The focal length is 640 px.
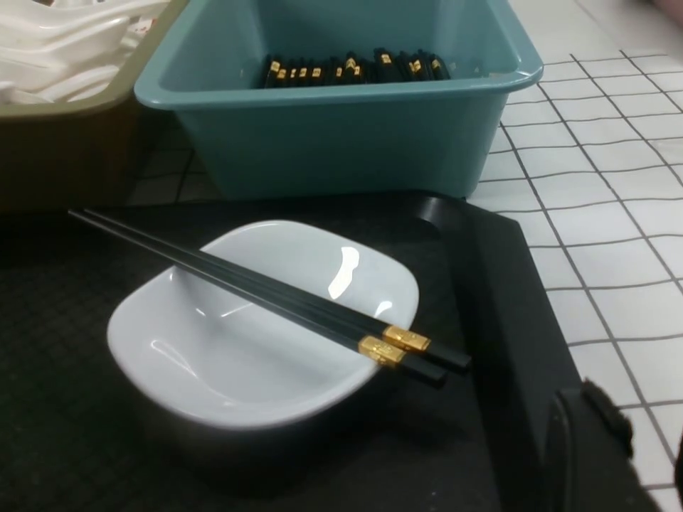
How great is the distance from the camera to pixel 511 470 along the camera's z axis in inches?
9.41

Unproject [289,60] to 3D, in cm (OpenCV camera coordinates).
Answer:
(-4.7, -18.1, 61.0)

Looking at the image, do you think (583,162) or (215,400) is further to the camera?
(583,162)

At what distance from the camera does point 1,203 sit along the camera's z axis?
1.380ft

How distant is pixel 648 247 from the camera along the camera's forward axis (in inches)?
14.41

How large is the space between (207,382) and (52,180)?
7.17 inches

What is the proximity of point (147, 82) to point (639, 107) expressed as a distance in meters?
0.37

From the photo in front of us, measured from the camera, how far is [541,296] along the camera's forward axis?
0.29 metres

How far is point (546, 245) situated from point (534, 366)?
5.52 inches

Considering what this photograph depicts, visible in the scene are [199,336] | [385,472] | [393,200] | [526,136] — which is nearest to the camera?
[385,472]

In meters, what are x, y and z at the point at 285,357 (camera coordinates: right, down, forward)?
(-0.027, 0.049, 0.315)

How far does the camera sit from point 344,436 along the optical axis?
0.28 meters

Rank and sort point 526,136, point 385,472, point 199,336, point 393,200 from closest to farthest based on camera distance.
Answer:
point 385,472
point 199,336
point 393,200
point 526,136

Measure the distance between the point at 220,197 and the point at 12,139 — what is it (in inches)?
4.80

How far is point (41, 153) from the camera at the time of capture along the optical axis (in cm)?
38.5

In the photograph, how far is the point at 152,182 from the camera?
462 millimetres

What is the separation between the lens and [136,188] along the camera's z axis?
457 millimetres

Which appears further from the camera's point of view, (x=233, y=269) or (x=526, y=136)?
(x=526, y=136)

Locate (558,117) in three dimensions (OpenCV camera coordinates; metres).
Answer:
(0.172, -0.110, 0.502)

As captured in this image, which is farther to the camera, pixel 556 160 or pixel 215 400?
pixel 556 160

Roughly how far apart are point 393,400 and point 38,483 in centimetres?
14.9

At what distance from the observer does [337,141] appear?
1.241ft
